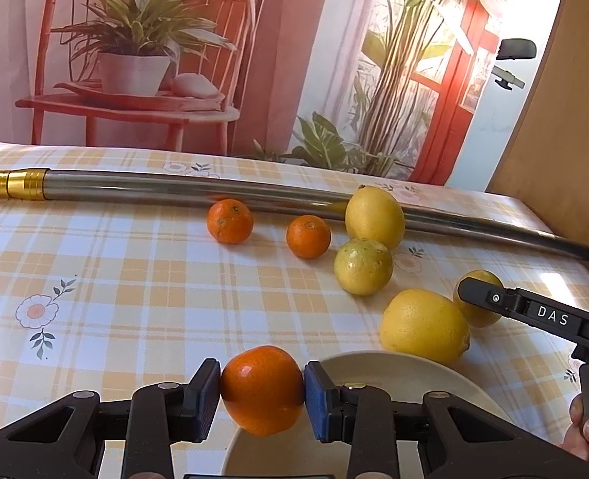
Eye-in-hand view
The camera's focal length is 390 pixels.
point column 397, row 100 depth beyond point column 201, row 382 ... 62.2 cm
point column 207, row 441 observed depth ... 17.9 cm
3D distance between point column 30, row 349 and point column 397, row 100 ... 74.7 cm
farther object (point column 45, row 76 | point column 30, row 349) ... Point column 45, row 76
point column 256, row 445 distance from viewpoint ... 16.5 cm
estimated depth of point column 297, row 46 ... 65.7 cm
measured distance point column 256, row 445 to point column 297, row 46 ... 67.3 cm
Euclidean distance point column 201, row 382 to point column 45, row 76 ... 75.1 cm
